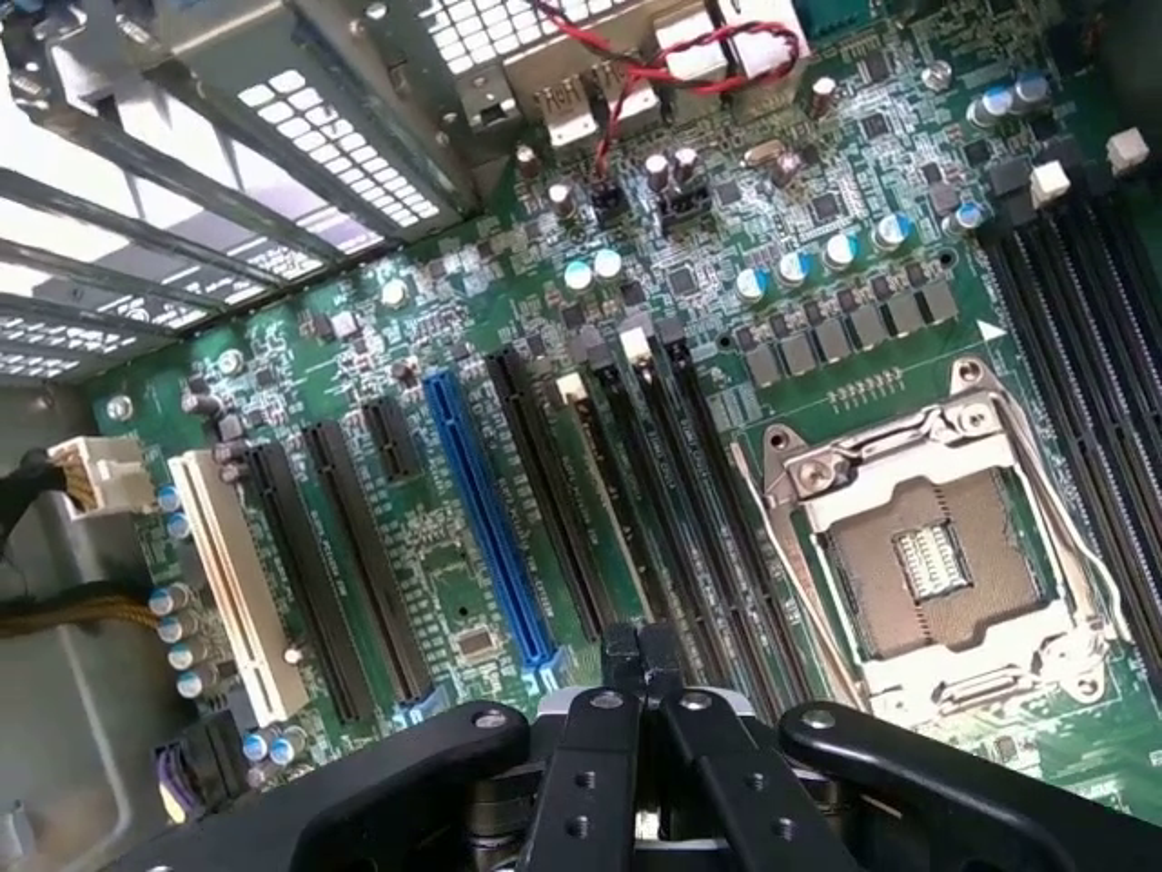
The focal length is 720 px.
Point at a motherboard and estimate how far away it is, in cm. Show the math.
Location: (759, 389)
Endpoints: (95, 411), (1150, 411)
Apparent size = 1150 - 95 = 1055 px
Actual size ≈ 31.6 cm
Distance from the camera = focal length · actual size / apparent size = 720 · 31.6 / 1055 = 21.6 cm
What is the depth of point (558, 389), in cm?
21.4
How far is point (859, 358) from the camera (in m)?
0.204
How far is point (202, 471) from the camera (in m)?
0.214
